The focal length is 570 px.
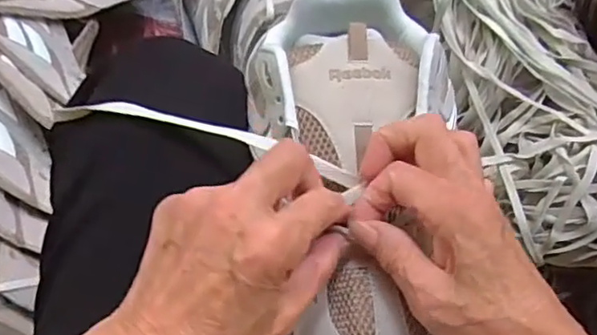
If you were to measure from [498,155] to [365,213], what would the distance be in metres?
0.290

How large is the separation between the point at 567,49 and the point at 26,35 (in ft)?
1.859

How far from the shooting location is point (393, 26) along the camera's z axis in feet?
1.339

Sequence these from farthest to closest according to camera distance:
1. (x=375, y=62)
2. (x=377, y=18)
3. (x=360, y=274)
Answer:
1. (x=377, y=18)
2. (x=375, y=62)
3. (x=360, y=274)

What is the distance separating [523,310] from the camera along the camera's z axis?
9.98 inches

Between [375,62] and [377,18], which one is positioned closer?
[375,62]

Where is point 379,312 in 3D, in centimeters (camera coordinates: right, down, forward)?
(4.5, 8.1, 30.8)

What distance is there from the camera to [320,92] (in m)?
0.345

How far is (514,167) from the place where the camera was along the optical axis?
54.2 cm

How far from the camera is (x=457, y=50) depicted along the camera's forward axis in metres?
0.596

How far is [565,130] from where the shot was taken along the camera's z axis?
0.531 meters

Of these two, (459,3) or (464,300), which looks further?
(459,3)

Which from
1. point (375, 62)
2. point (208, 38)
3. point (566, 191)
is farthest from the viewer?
point (208, 38)

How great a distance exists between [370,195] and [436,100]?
3.43 inches

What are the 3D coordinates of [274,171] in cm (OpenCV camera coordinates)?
(-1.0, 0.2, 27.5)

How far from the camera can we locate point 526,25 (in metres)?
0.562

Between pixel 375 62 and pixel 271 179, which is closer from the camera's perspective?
pixel 271 179

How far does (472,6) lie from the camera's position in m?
0.587

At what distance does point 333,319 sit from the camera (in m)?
0.321

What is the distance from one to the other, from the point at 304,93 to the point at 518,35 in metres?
0.315

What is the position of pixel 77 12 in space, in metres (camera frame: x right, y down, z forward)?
(-0.251, -0.176, 0.717)

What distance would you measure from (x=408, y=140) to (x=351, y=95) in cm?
5.5

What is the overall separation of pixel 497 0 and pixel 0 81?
515 millimetres
